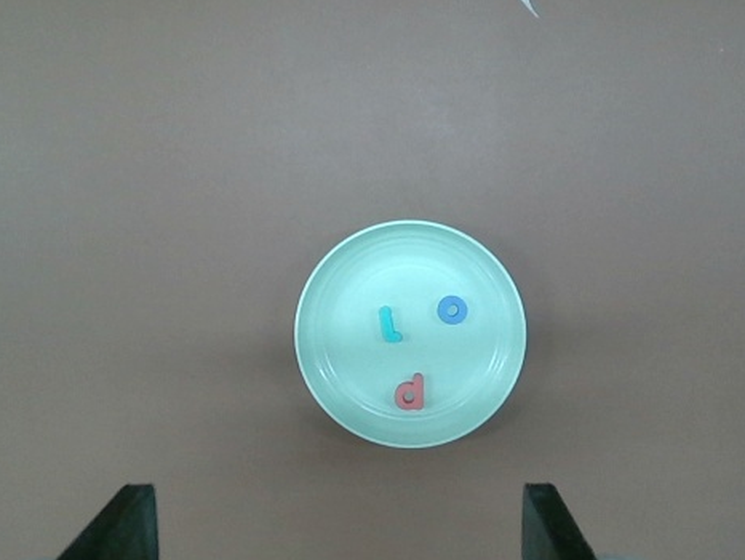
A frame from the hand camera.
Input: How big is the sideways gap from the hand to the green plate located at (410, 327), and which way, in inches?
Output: 1.4 inches right.
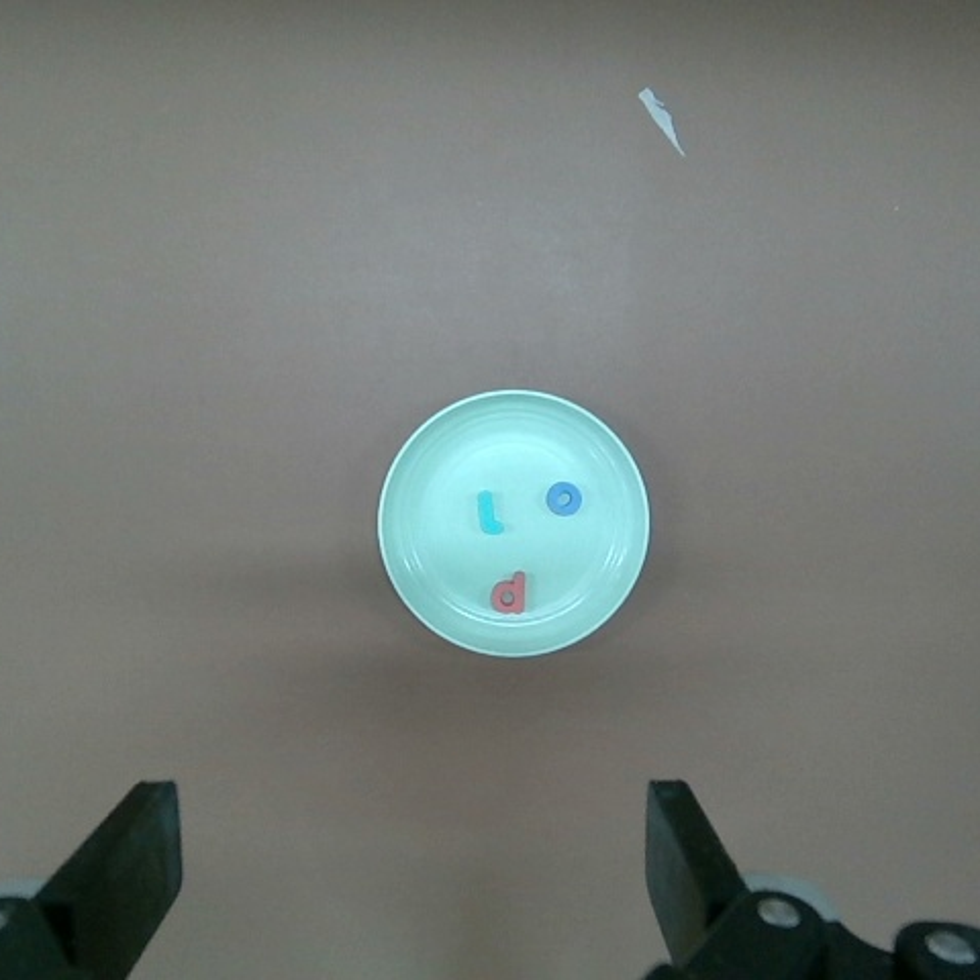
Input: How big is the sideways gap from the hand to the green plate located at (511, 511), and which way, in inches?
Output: 1.7 inches right.
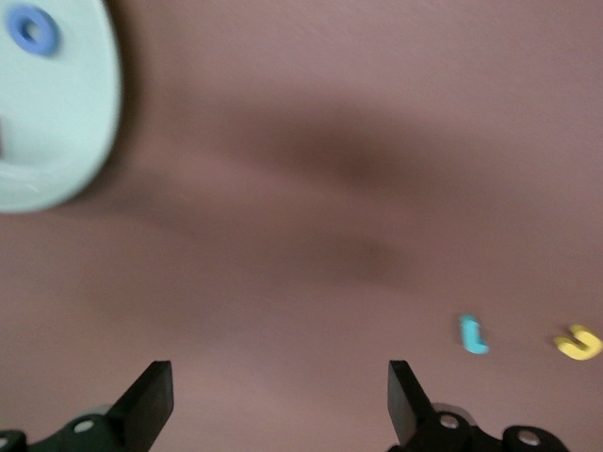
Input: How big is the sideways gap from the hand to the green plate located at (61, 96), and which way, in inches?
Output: 5.4 inches left.
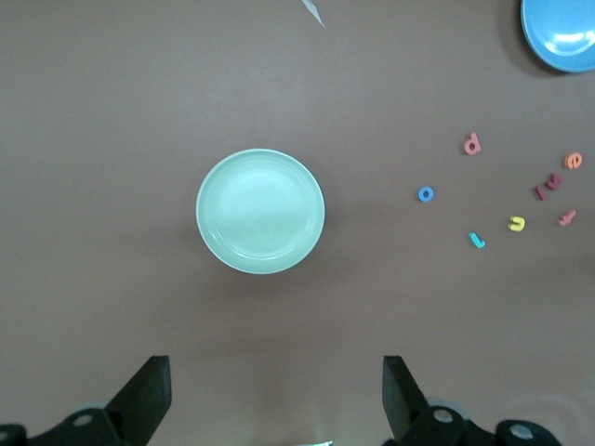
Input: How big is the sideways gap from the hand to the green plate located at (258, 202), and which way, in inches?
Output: 2.2 inches left.
